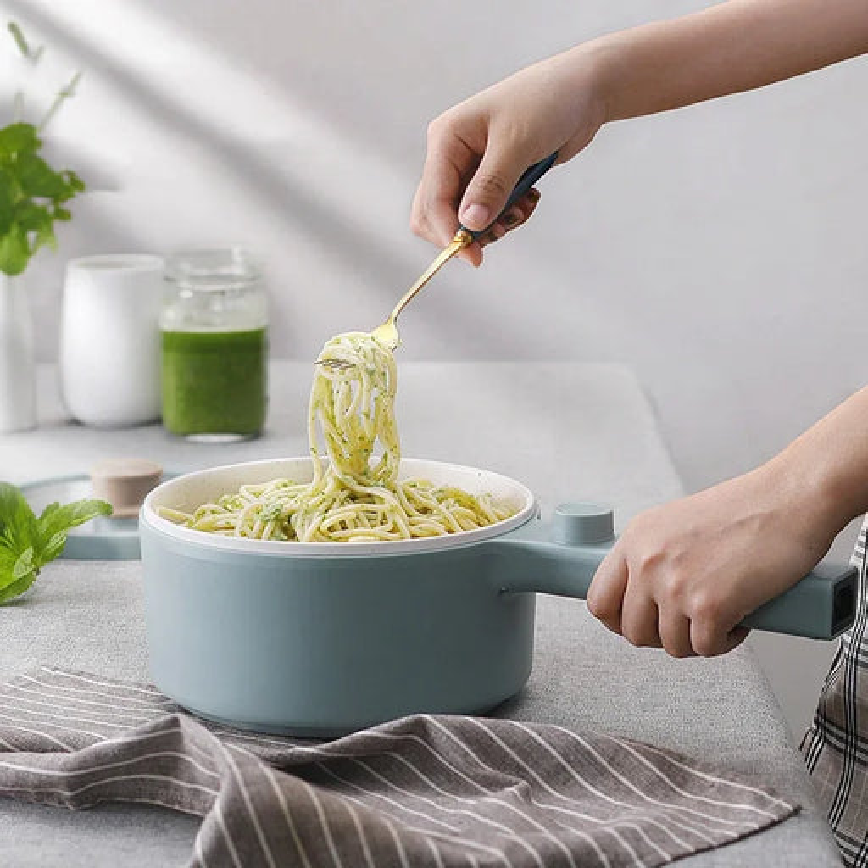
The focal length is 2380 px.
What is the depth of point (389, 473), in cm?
115.2
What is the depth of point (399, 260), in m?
2.138
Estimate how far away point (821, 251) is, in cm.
210.7
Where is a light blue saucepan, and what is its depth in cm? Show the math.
Location: (378, 606)
Edge pixels: (150, 616), (851, 585)
Apparent span = √((851 − 150)² + (616 − 585)²) = 702 px
True span ≈ 31.4 cm
Distance = focal length × true span / apparent span = 2380 × 31.4 / 702 = 106.5 cm
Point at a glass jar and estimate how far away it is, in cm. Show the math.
Location: (214, 346)
Edge pixels: (212, 250), (216, 441)
Apparent span = √((216 − 212)² + (441 − 250)²) = 191 px
True span ≈ 13.5 cm
Distance = focal length × true span / apparent span = 2380 × 13.5 / 191 = 168.2 cm
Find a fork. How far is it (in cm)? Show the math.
Location: (443, 258)
Edge pixels: (341, 368), (555, 151)
Apparent span = √((555 − 341)² + (368 − 151)²) = 305 px
True span ≈ 15.8 cm
Distance = focal length × true span / apparent span = 2380 × 15.8 / 305 = 123.3 cm
